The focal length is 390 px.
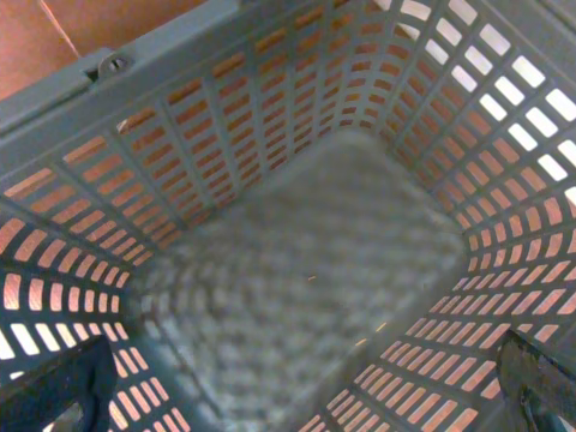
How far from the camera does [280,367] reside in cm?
41.1

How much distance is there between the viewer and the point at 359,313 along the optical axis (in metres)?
0.429

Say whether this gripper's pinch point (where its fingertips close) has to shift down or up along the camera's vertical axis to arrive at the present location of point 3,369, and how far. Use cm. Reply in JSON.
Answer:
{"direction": "down", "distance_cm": 5.4}

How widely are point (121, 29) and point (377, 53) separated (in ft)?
0.829

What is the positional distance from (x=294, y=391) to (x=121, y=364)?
6.74 inches

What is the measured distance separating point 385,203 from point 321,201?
0.257 ft

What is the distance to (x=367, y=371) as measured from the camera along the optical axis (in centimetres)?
39.7

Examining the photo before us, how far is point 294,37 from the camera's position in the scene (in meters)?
0.292

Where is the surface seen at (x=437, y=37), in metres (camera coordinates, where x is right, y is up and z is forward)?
(0.125, 0.149, 0.318)

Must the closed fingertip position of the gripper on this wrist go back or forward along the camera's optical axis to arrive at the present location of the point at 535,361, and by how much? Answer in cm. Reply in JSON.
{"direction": "back", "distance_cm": 1.7}

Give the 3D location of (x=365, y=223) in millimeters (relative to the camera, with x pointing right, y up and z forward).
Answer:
(92, -9, 458)

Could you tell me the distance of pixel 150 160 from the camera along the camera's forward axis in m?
0.303

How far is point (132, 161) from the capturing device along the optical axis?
28.9cm

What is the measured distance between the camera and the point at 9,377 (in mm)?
232

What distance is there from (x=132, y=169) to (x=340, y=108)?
0.768 feet

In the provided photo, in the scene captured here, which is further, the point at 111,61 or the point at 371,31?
the point at 371,31

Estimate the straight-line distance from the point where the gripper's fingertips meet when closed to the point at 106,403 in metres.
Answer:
0.049

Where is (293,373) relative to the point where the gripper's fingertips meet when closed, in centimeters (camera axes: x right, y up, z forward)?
(0.2, -13.2, 31.4)

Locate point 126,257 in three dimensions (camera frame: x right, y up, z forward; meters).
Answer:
(-0.159, -0.041, 0.393)

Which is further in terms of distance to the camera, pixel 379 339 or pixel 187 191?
pixel 379 339

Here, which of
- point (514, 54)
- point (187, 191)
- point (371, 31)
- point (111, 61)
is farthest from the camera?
point (187, 191)

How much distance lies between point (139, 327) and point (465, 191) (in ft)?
1.224

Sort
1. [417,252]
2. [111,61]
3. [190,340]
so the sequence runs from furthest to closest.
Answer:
[417,252], [190,340], [111,61]

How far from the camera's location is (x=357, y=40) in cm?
34.3

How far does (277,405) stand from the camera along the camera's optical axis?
400 millimetres

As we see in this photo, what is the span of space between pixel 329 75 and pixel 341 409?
313 millimetres
